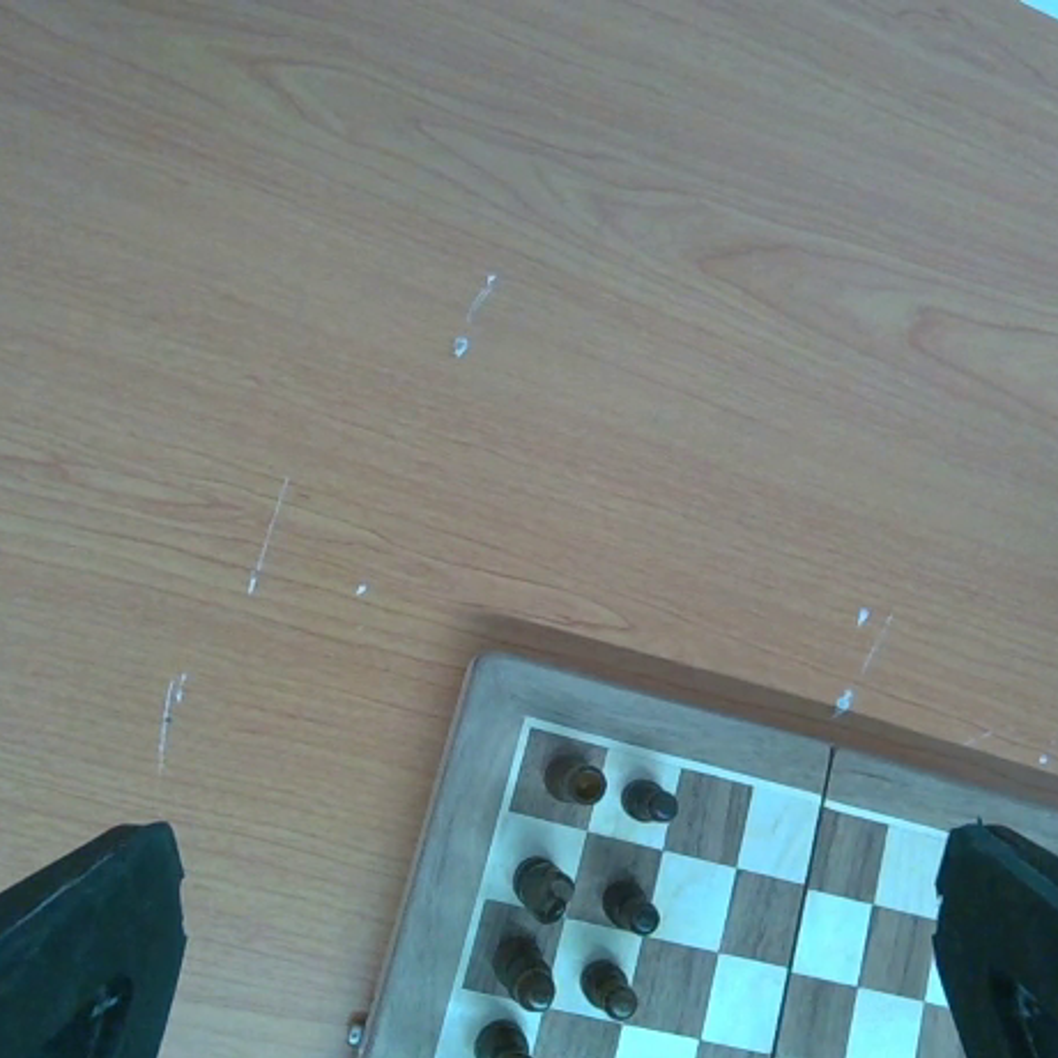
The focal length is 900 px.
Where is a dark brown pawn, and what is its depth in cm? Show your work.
Position in the image: (606, 987)
Edge pixels: (587, 967), (632, 1013)
Size in pixels = √((632 − 587)² + (1013 − 967)²) = 64 px
Actual size ≈ 2.2 cm
Depth = focal length × actual size ÷ size in pixels = 900 × 2.2 ÷ 64 = 30.9 cm
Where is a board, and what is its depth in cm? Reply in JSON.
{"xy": [785, 983], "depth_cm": 33.1}
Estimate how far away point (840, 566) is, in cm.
39.0
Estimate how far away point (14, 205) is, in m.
0.339
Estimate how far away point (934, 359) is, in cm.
41.6
